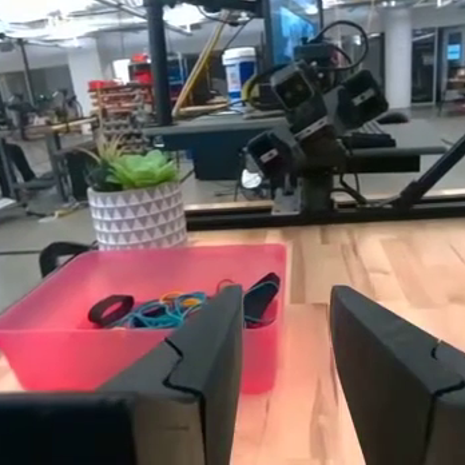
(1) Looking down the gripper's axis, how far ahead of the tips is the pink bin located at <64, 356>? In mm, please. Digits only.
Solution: 206
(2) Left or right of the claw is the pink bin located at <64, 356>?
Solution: left
